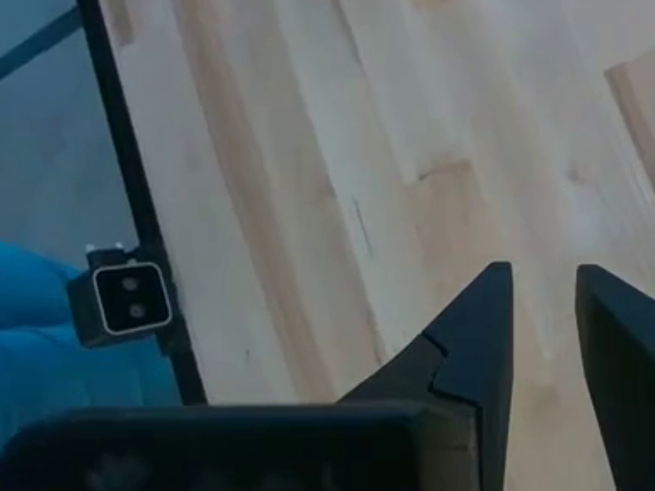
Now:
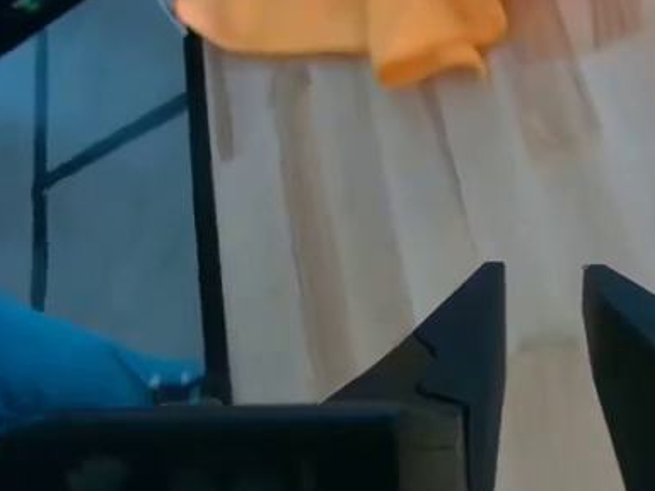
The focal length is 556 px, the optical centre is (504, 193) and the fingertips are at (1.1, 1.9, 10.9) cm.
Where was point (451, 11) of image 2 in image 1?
out of view
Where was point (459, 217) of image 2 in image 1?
[356, 67]
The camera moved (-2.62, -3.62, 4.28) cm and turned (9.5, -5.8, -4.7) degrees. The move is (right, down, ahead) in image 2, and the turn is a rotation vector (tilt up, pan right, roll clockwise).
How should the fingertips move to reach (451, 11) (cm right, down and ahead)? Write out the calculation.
Match in image 1: out of view, so can't triangulate
Depth by eye ≈ 33.3 cm
Right of the camera = (x - centre x) × depth / focal length = (451 - 504) × 33.3 / 556 = -3.2 cm
Down from the camera = (y - centre y) × depth / focal length = (11 - 193) × 33.3 / 556 = -10.9 cm
From the fingertips = (right, down, depth) - fingertips = (-3.2, -10.9, 33.3) - (1.1, 1.9, 10.9) = (-4.3, -12.8, 22.4) cm
If I closed now, would that point be between the fingertips? no
